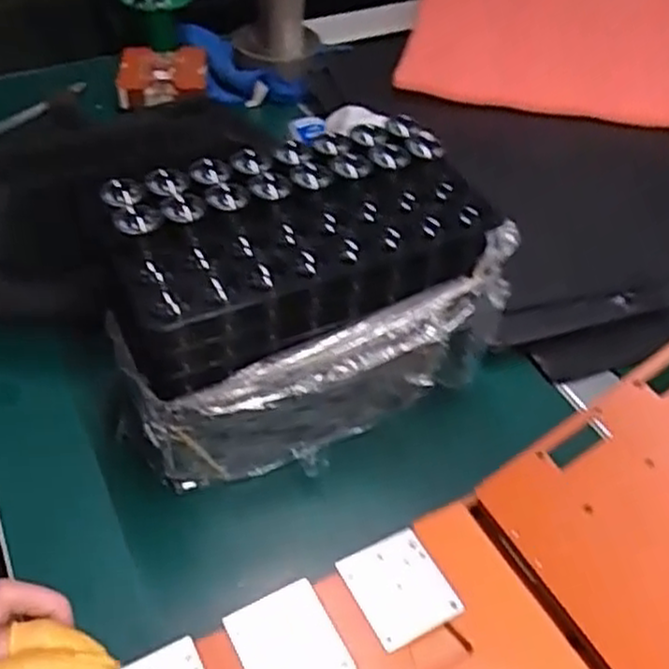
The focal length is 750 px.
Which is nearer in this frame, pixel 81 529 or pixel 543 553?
pixel 543 553

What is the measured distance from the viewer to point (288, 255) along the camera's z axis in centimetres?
37.0

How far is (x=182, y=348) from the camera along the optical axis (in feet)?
1.124

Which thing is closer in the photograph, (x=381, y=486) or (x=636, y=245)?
(x=381, y=486)

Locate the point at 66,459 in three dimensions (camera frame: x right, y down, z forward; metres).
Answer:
(-0.160, 0.075, 0.442)

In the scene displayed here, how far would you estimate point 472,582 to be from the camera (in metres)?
0.362

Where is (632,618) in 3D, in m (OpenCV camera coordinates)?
(0.131, 0.125, 0.334)

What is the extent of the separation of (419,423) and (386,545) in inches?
4.17

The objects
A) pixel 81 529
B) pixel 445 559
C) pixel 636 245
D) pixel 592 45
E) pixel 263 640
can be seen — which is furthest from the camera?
pixel 592 45

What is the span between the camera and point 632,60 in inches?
34.91

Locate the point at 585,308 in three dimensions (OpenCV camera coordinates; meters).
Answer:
(0.172, -0.018, 0.522)

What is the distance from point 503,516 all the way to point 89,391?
253 millimetres

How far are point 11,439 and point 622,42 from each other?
789 millimetres

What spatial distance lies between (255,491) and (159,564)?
0.233ft

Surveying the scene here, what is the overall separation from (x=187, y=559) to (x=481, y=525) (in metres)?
0.172

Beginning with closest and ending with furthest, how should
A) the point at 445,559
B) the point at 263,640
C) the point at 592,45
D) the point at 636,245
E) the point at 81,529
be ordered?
the point at 263,640
the point at 445,559
the point at 81,529
the point at 636,245
the point at 592,45

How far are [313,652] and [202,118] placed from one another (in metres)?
0.465

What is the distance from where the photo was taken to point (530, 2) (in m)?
0.810

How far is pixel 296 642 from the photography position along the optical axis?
13.20 inches

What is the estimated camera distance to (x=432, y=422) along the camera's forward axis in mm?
465

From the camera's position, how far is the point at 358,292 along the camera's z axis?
377 millimetres

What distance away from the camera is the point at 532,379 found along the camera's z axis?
49.3 centimetres

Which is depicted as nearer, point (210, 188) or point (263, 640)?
point (263, 640)
